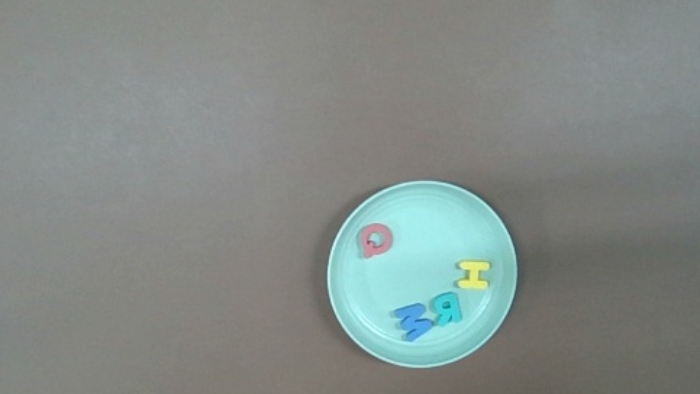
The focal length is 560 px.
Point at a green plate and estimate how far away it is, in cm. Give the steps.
Position in the image: (419, 307)
Endpoints: (328, 274), (516, 274)
Span in the image = 516 - 328 = 188 px
Real span ≈ 19.8 cm
Distance from the camera = focal length * real span / span in the image = 560 * 19.8 / 188 = 59.0 cm
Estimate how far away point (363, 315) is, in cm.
60.5
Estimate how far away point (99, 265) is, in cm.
59.6
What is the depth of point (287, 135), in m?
0.587
